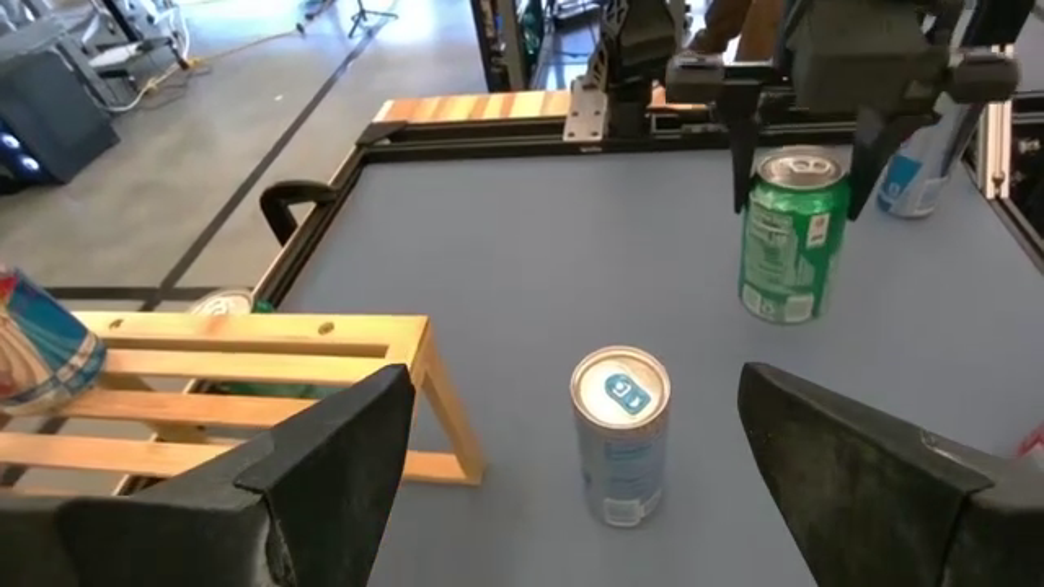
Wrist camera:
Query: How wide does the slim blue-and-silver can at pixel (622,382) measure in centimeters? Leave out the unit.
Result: 4.8
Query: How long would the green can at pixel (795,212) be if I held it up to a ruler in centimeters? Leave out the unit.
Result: 13.3
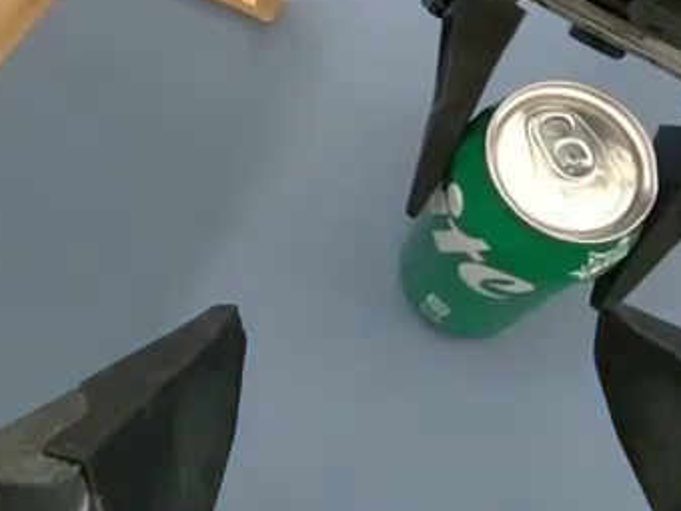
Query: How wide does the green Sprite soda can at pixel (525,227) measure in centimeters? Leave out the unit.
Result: 5.8
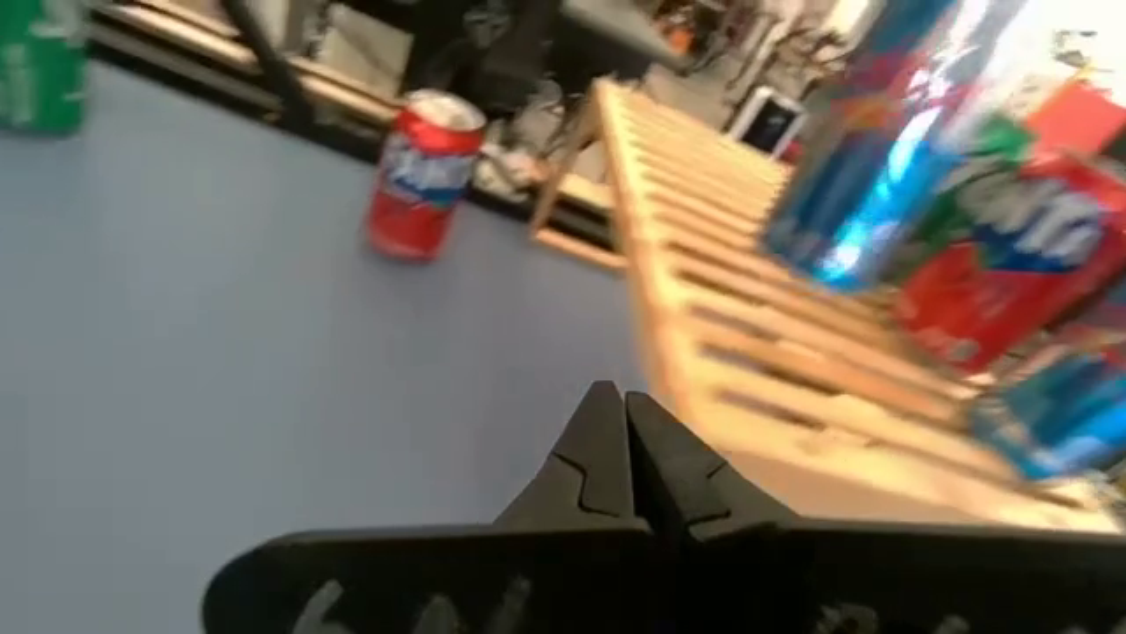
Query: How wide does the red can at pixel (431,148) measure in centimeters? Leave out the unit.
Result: 6.3
